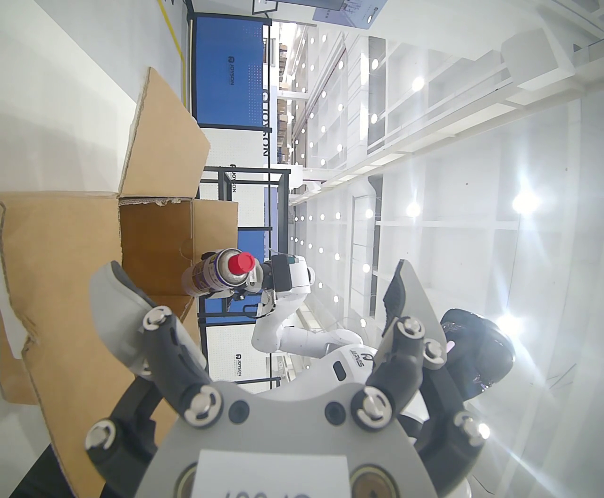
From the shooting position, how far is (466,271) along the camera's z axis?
3877 mm

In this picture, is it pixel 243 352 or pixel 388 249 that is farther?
pixel 388 249

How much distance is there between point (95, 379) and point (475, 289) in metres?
4.932

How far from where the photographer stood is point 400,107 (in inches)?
184.76

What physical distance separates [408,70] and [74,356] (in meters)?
6.045

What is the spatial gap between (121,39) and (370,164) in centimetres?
520.6

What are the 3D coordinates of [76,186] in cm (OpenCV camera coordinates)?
(-34.6, -10.8, 34.9)

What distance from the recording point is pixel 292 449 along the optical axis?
5.3cm

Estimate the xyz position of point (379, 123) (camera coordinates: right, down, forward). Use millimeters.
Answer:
(2168, -3111, 5300)

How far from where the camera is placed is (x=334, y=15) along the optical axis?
8.838ft

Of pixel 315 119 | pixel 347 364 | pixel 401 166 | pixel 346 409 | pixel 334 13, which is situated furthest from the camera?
pixel 315 119

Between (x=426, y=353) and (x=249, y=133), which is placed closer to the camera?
(x=426, y=353)

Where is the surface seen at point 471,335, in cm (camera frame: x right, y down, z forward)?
(45.1, 20.2, 53.5)

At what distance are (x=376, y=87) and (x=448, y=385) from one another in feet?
21.803

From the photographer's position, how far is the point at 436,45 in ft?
9.750

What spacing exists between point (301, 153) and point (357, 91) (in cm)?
245.3

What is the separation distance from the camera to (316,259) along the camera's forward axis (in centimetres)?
775.1

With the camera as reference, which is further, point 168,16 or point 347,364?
point 168,16

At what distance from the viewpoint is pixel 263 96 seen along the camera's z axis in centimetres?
296.7

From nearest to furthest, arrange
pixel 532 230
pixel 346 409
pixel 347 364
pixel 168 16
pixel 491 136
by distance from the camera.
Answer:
1. pixel 346 409
2. pixel 347 364
3. pixel 168 16
4. pixel 532 230
5. pixel 491 136

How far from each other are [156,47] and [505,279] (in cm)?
532.6

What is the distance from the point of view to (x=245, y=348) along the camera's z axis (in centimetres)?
348.8

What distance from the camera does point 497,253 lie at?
347.1cm
